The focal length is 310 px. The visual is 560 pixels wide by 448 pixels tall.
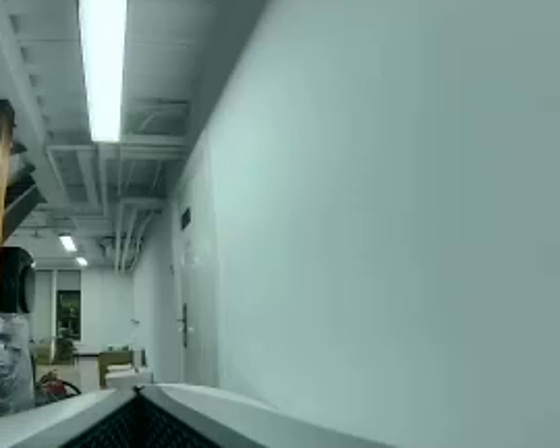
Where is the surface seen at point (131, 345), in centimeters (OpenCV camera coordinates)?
(-191.1, 168.5, 377.2)

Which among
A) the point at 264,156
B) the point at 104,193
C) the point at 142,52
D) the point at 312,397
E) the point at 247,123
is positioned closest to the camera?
the point at 312,397

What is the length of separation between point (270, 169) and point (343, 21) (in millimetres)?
508

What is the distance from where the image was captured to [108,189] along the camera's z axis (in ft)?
8.891

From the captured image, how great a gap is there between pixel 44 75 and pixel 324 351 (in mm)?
1969

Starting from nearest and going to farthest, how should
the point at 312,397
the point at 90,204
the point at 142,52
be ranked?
the point at 312,397 < the point at 142,52 < the point at 90,204

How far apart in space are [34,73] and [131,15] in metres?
0.709

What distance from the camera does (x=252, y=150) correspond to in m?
1.227

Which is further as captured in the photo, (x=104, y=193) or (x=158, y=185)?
(x=158, y=185)

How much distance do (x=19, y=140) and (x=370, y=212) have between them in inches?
82.67

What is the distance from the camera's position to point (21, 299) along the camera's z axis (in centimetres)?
197.5

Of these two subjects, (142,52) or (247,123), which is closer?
(247,123)

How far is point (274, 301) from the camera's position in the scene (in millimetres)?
1069

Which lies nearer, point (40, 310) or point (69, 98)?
point (69, 98)

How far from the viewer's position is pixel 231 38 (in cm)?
134.2

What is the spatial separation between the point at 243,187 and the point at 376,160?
0.680 m

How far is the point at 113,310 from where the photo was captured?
375.9 cm

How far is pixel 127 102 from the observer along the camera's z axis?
1.864 m

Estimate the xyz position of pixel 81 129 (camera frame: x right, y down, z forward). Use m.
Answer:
(-1.409, -0.747, 1.980)

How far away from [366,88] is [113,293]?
4137 mm

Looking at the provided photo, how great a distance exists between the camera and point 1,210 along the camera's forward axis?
1.150 meters

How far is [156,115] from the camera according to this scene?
81.07 inches

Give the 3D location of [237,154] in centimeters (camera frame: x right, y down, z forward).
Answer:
(-17.0, -29.6, 134.9)
